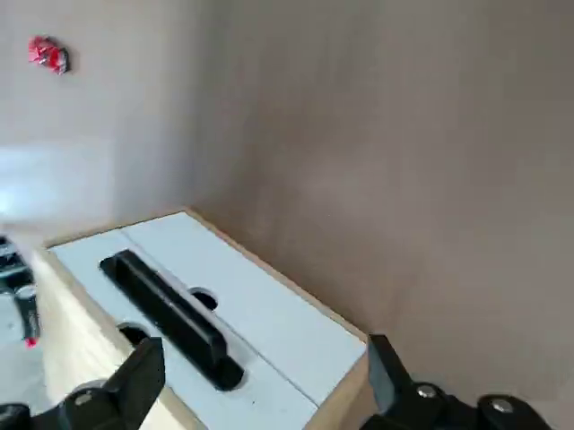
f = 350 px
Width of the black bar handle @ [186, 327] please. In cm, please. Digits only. 3.3
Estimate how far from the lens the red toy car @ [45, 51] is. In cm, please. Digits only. 71.6
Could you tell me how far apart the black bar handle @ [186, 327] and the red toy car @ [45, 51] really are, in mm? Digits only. 728
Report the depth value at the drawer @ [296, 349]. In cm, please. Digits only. 33.5
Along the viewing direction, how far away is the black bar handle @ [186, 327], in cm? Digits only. 31.2
